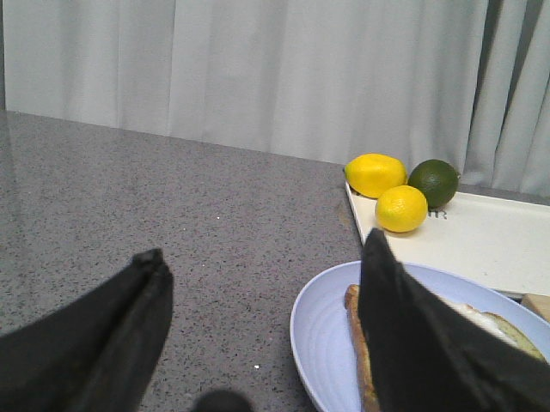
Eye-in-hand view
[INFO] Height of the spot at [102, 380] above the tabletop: 17.1 cm
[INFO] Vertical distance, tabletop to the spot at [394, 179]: 4.1 cm
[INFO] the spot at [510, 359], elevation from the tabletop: 18.9 cm
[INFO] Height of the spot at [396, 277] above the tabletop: 18.4 cm
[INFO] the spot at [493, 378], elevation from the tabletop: 18.8 cm
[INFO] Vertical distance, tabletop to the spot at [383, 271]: 18.1 cm
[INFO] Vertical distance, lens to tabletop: 23.6 cm
